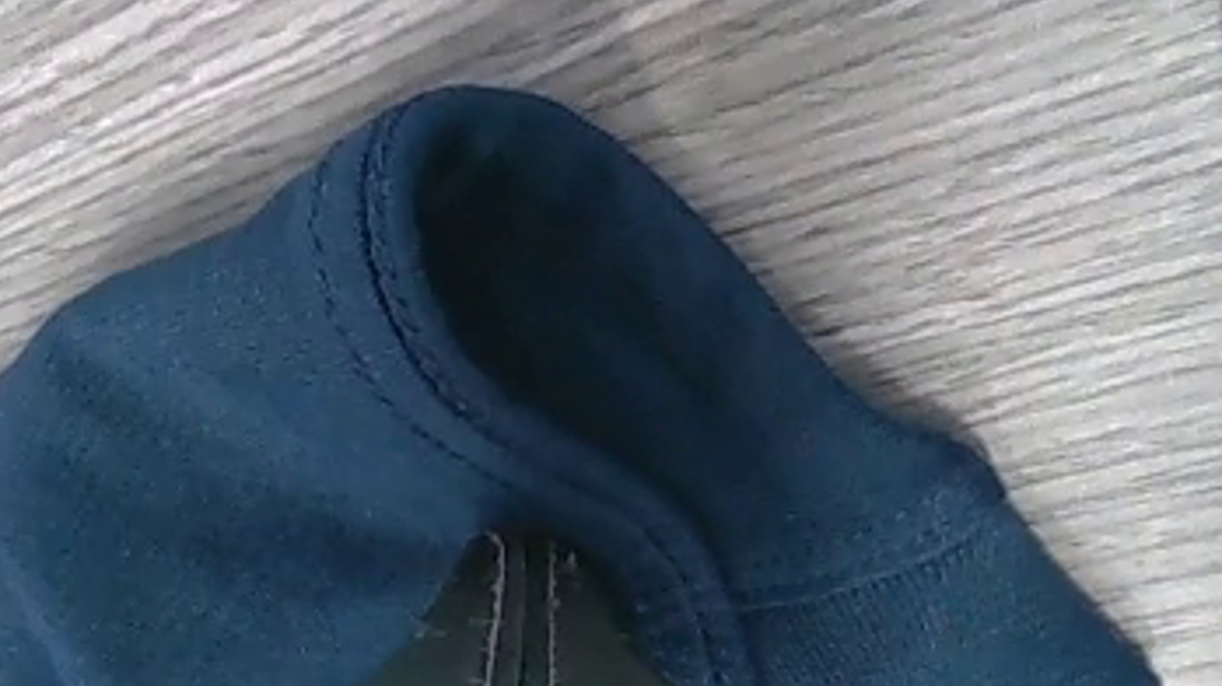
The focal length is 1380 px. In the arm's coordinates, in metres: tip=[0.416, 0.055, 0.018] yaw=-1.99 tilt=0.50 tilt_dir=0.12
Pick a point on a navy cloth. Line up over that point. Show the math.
Navy cloth: pixel (474, 330)
Spot straight below the gripper: (541, 550)
Offset right in the picture ≈ -0.005 m
Offset up in the picture ≈ 0.028 m
Picture right, in the arm's axes = (cos(yaw), sin(yaw)) = (cos(-1.99), sin(-1.99)) = (-0.407, -0.913)
Picture up, in the arm's axes = (-sin(yaw), cos(yaw)) = (0.913, -0.407)
Move = offset right × picture right + offset up × picture up = -0.005 × (-0.407, -0.913) + 0.028 × (0.913, -0.407) = (0.028, -0.007) m
Goal = tip + move = (0.416, 0.055) + (0.028, -0.007) = (0.444, 0.048) m
Distance to move = √(0.028² + (-0.007)²) = 0.029 m
Lined up before moving (within 0.02 m)? 0.029 ≥ 0.02, so no
